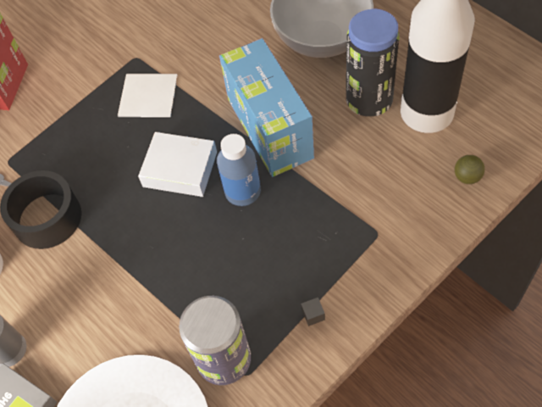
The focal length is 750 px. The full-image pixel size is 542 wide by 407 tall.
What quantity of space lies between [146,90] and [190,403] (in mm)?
484

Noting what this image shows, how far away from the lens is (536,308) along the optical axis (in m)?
1.755

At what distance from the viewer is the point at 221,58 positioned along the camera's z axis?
3.334 feet

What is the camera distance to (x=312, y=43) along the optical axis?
1.143 meters

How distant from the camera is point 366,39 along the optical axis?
94.3 centimetres

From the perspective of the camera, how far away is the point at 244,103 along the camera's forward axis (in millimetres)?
992

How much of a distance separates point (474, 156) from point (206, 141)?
364 mm

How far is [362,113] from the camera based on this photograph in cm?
105.9

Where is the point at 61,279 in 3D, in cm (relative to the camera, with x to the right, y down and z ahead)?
(-27.4, 9.9, 97.8)

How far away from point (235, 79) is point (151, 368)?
0.389 m

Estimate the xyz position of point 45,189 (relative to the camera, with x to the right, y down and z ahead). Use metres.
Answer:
(-0.311, -0.019, 1.032)

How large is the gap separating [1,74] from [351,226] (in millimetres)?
557

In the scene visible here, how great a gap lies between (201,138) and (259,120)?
14.4 cm

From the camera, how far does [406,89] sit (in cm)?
100.8

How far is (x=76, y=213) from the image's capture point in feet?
3.294

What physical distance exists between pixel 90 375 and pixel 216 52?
0.526m

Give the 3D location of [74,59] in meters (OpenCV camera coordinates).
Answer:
(-0.306, -0.224, 1.169)

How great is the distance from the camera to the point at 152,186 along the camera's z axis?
1.032 m
